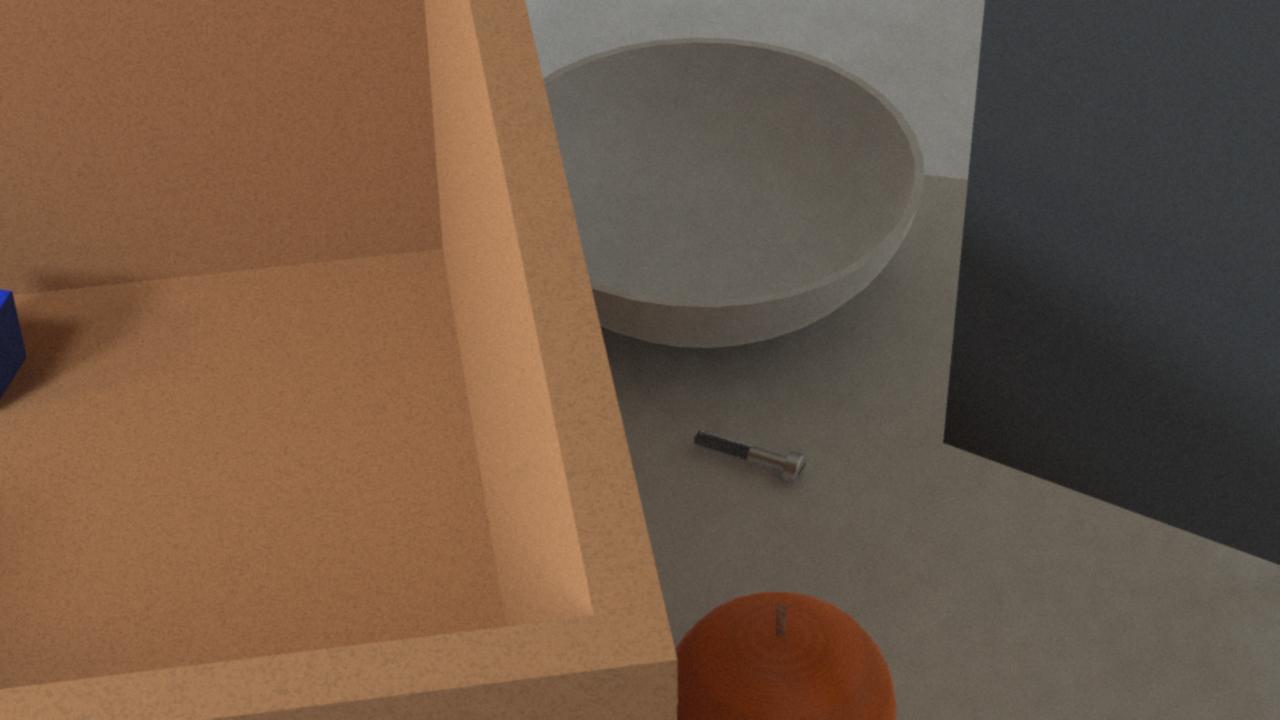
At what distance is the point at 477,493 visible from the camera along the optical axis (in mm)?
795

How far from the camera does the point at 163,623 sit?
0.756 m

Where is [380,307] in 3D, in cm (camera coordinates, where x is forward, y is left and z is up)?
(86.0, 8.5, 1.7)

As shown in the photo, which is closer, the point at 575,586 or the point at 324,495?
the point at 575,586

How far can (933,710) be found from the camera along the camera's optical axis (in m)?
0.733

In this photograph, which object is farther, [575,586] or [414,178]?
[414,178]

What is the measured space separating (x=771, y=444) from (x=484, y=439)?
0.103 meters

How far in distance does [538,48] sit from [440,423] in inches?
57.01

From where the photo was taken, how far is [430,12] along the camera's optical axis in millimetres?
788

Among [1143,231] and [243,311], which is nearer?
[1143,231]

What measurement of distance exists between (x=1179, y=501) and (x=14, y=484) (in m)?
0.362

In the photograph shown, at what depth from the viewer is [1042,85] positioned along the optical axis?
0.578 meters

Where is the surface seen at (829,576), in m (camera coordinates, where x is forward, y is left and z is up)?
(0.772, -0.056, -0.064)

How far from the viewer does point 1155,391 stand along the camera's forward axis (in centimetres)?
61.5

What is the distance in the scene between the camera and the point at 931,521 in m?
0.789

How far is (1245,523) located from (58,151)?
402mm

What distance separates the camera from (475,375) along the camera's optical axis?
2.514 ft
